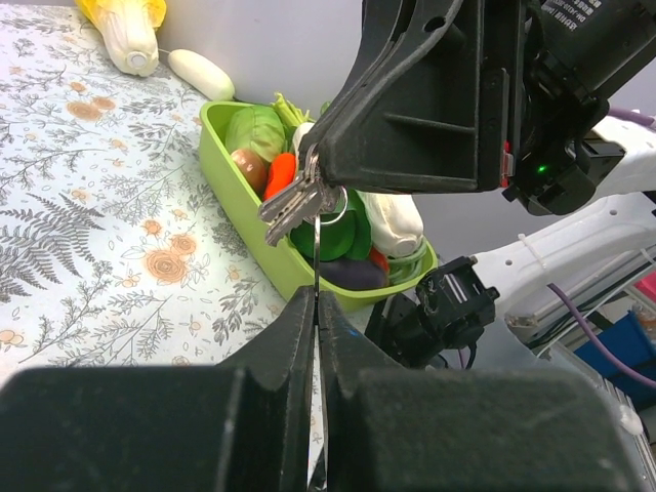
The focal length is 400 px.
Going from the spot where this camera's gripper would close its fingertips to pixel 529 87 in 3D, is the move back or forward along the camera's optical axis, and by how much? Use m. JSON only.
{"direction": "forward", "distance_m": 0.080}

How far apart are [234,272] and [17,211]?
8.59 inches

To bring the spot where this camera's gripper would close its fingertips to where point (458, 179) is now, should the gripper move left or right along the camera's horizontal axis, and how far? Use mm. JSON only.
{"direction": "right", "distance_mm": 58}

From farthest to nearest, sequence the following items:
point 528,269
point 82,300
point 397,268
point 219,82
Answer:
point 219,82 → point 397,268 → point 528,269 → point 82,300

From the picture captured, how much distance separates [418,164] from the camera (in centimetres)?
15.6

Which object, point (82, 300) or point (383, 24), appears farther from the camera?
point (82, 300)

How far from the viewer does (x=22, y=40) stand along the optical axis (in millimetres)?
552

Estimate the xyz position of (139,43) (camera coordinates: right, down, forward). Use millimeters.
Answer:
(-272, -311, 600)

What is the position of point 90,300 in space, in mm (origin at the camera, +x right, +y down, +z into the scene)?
(-205, 46, 356)

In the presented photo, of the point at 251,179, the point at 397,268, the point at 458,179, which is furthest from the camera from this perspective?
the point at 397,268

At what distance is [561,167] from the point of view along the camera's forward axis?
0.263 meters

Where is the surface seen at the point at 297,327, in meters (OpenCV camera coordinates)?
(-0.006, 0.020, 0.103)

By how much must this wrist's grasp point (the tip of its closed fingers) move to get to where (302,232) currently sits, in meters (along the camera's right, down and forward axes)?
(-0.017, -0.037, 0.279)

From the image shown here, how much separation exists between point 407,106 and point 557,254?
0.364 m

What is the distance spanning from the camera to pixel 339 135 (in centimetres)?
12.4

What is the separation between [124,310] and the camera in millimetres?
368

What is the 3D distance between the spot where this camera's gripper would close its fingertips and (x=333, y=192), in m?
0.042

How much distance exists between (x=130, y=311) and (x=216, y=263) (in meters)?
0.119

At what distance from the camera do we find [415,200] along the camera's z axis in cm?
74.3

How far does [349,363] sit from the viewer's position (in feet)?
0.265

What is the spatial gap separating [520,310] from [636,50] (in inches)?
24.19

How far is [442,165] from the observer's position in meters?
0.165

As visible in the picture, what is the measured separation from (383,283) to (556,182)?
0.259 meters

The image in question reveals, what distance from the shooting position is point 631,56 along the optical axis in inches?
8.54

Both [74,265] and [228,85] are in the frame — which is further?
[228,85]

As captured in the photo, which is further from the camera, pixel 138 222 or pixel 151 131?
pixel 151 131

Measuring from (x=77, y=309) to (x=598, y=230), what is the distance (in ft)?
1.701
